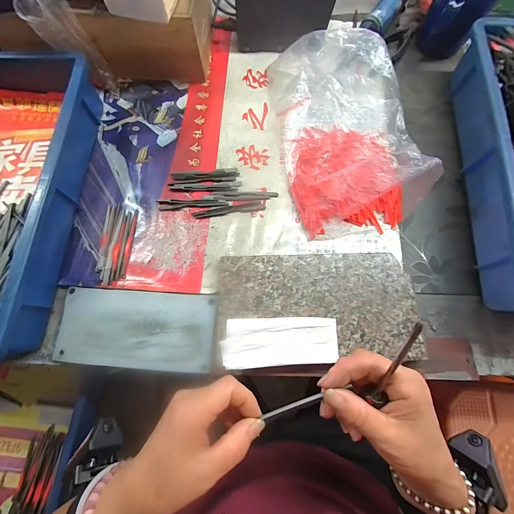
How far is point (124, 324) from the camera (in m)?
0.315
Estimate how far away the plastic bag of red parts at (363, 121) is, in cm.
36.2
